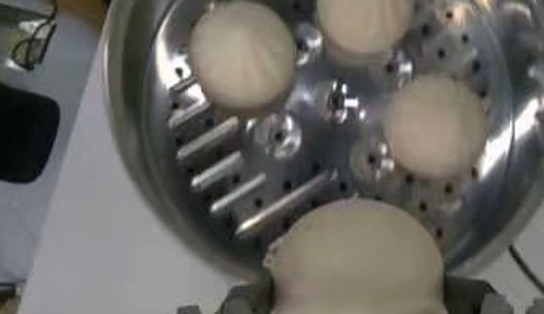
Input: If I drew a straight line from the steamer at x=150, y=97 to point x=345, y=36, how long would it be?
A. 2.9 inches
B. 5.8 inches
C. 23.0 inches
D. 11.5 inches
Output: B.
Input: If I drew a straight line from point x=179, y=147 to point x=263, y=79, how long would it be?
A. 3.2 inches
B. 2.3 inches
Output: A.
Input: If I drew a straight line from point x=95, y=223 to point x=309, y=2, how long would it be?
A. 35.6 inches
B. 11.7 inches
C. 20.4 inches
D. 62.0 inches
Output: B.
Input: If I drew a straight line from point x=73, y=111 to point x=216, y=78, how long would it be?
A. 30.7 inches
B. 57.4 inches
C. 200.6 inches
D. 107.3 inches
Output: A.
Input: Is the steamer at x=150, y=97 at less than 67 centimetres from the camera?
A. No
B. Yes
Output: B.
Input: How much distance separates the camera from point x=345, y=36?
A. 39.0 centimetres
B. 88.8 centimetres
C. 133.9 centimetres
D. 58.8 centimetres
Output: A.
